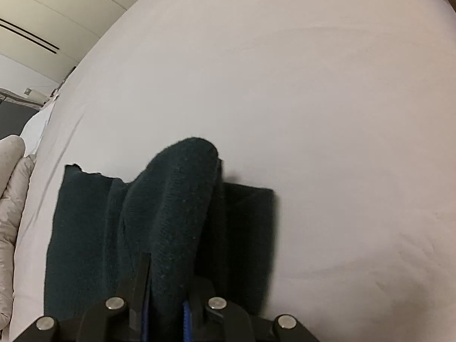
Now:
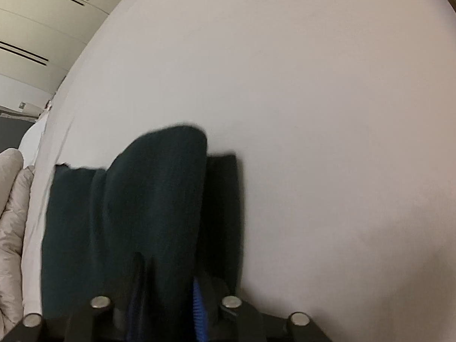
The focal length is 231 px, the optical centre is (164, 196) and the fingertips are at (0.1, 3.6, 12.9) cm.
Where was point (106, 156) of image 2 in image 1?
[119, 164]
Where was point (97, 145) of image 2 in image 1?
[108, 146]
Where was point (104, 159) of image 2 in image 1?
[117, 166]
